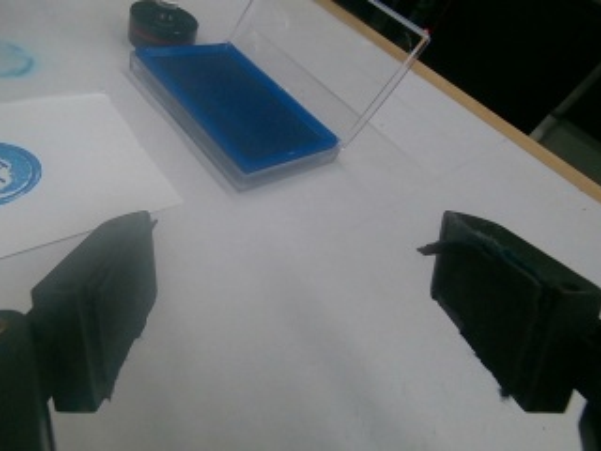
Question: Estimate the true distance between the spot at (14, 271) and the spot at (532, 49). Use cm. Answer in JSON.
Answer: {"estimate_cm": 177.7}

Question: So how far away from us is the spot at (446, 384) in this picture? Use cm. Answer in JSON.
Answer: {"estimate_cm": 19.7}

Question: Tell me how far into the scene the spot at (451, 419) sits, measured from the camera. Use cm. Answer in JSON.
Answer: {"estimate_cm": 18.5}

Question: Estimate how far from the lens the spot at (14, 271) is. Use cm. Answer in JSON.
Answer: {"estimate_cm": 15.6}

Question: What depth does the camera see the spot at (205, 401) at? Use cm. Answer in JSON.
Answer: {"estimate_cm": 15.1}

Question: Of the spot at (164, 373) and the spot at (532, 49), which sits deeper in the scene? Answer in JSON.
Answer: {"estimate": "spot at (532, 49)"}

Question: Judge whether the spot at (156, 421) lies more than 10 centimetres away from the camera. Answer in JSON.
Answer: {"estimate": true}

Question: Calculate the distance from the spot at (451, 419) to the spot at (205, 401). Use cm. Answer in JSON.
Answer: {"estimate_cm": 10.9}

